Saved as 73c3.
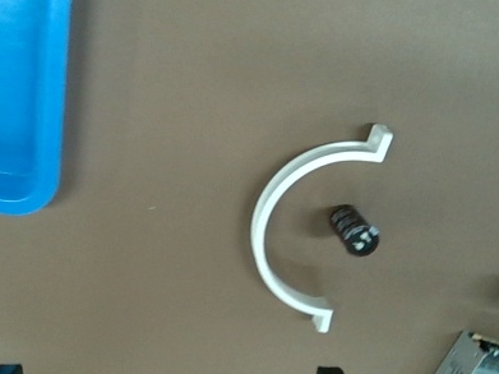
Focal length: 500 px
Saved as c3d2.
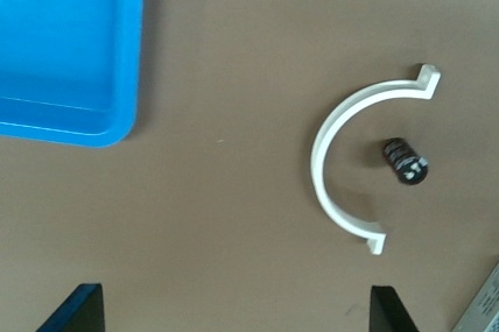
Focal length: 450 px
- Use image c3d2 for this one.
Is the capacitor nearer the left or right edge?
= right
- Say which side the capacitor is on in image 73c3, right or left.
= right
